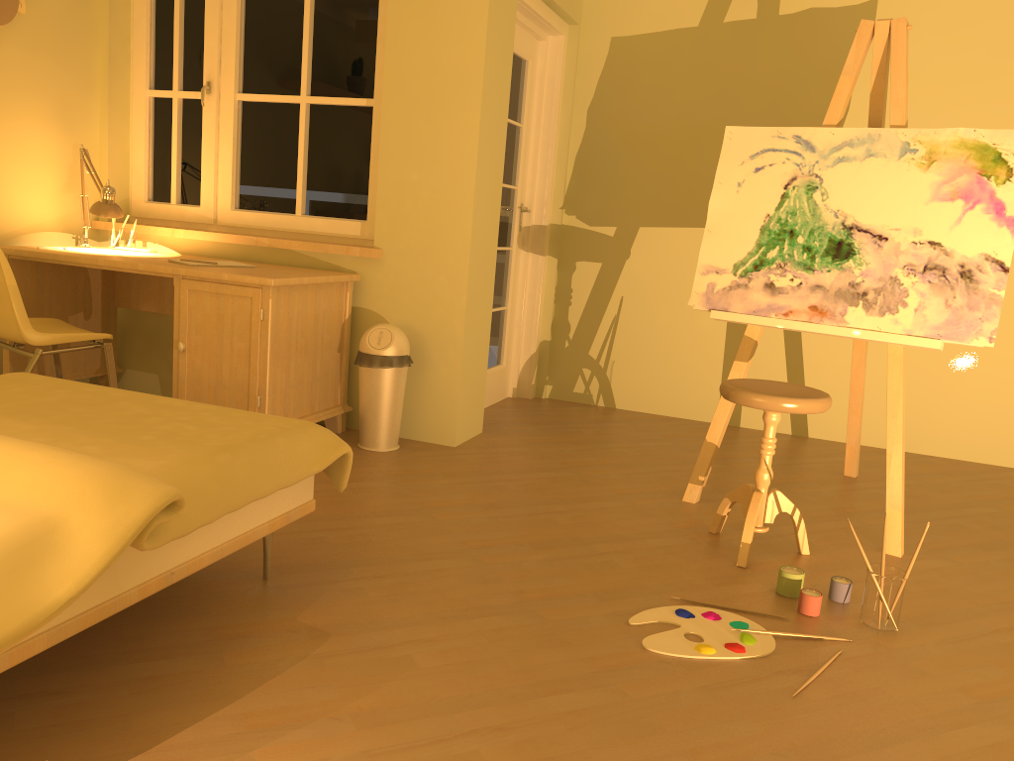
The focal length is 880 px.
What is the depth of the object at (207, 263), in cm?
372.8
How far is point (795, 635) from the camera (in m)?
2.29
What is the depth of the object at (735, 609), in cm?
243.4
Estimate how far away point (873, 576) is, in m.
2.39
